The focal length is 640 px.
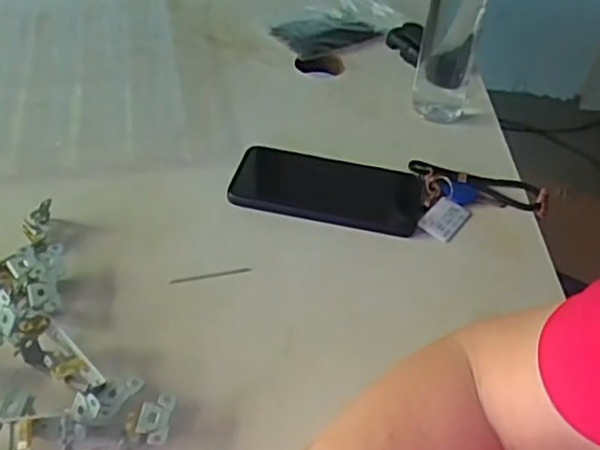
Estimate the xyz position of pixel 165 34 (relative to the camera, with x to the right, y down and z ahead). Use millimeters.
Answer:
(-155, -221, 755)

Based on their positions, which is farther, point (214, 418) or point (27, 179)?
point (27, 179)

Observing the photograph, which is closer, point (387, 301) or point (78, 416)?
point (78, 416)

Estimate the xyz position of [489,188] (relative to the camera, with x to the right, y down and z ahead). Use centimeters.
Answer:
(17.9, -3.5, 60.0)

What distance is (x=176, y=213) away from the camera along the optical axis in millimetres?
532

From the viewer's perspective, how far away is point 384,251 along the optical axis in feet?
1.747

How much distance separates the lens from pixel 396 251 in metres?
0.534

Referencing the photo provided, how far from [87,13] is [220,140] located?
0.276 metres

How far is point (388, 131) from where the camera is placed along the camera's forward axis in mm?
707

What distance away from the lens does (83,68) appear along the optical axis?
0.692 m

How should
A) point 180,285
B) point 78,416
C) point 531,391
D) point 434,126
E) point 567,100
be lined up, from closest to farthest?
point 531,391 → point 78,416 → point 180,285 → point 434,126 → point 567,100

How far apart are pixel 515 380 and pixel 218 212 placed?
0.986ft

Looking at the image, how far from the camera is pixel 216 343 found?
0.455 m

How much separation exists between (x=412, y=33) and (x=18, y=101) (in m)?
0.454

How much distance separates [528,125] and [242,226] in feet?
6.776

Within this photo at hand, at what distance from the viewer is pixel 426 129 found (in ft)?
2.313

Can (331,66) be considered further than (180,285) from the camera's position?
Yes

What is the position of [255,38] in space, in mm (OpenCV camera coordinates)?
(-53, -226, 784)

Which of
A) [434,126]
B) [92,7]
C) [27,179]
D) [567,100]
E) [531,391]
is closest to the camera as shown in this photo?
[531,391]

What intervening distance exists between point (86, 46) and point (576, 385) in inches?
24.41

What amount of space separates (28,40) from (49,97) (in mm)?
116

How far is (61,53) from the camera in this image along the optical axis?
71.2 cm

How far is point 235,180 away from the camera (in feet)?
2.051
